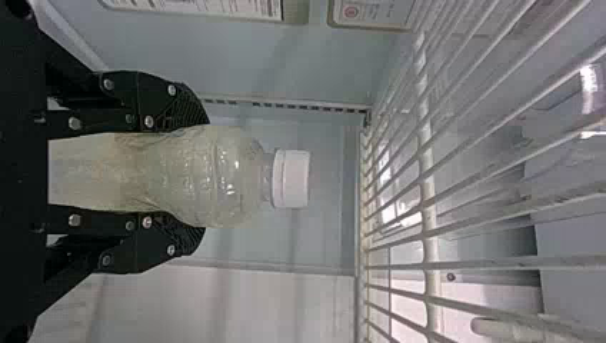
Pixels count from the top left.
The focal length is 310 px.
farther from camera (the spot at <127, 39> vs the white-capped bottle near <229, 172>) - The spot at <127, 39>.
